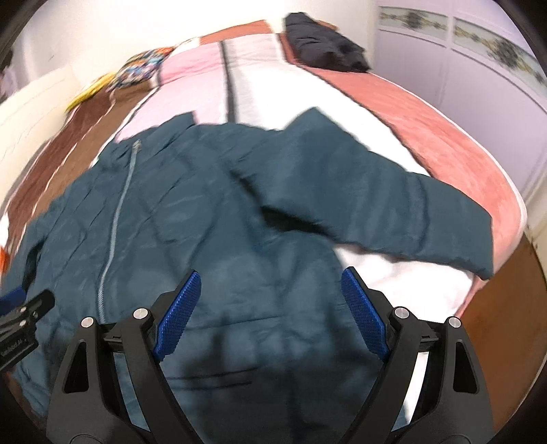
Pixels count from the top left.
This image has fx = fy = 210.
Comparing the surface at (305, 342) and the surface at (283, 196), the more distant object is the surface at (283, 196).
Comparing the surface at (312, 258) and the surface at (236, 144), the more distant object is the surface at (236, 144).
Comparing the surface at (160, 59) and the surface at (373, 131), the more distant object is the surface at (160, 59).
The camera is separated from the surface at (207, 94) by 55.4 cm.
A straight line from the surface at (207, 94) to the surface at (236, 144) would be 38.6 cm long.
The distance separating the surface at (283, 196) and the surface at (305, 342) is roughly 13.7 cm.
